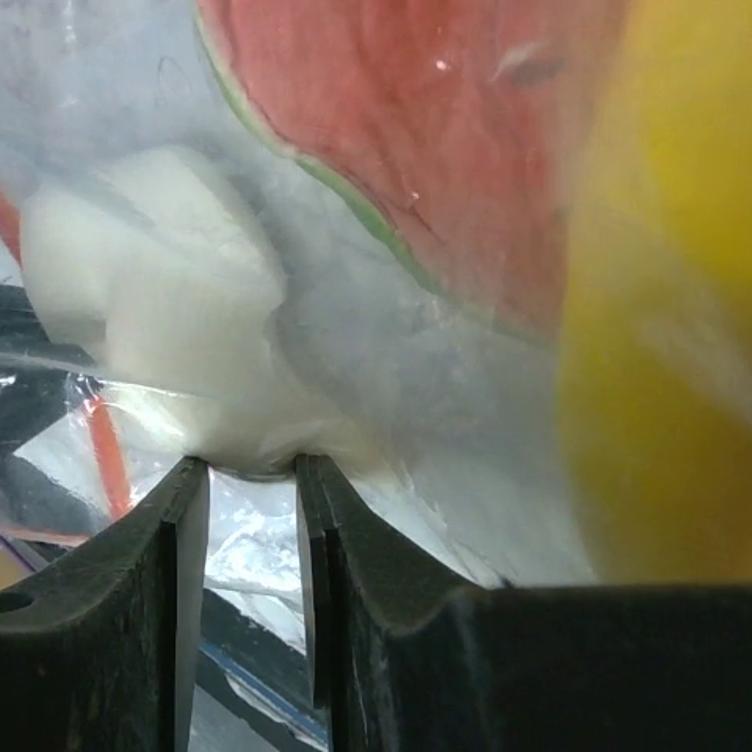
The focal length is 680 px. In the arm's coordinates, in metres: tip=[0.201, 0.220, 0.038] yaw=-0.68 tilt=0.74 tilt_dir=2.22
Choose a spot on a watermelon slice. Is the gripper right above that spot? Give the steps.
Watermelon slice: pixel (417, 126)
Where the gripper would land: (318, 411)
Error right in the image ≈ 0.011 m
Error up in the image ≈ 0.068 m
Image right, in the arm's axes = (cos(yaw), sin(yaw)) = (cos(-0.68), sin(-0.68)) = (0.778, -0.629)
Image up, in the arm's axes = (-sin(yaw), cos(yaw)) = (0.629, 0.778)
Move = error right * image right + error up * image up = 0.011 * (0.778, -0.629) + 0.068 * (0.629, 0.778) = (0.051, 0.046) m
Target = tip + move = (0.201, 0.220) + (0.051, 0.046) = (0.252, 0.266) m
Distance to move = sqrt(0.051^2 + 0.046^2) = 0.069 m
Lined up (within 0.02 m)? 0.069 >= 0.02, so no
